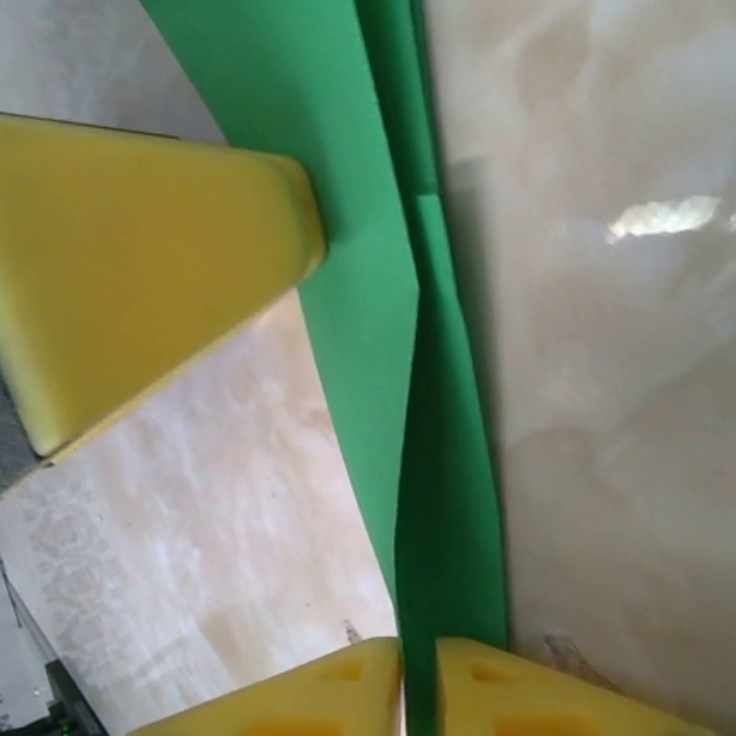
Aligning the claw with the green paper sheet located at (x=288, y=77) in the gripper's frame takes 1.7 centimetres left and 7.4 centimetres up.
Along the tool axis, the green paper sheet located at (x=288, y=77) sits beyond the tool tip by 3.0 centimetres.
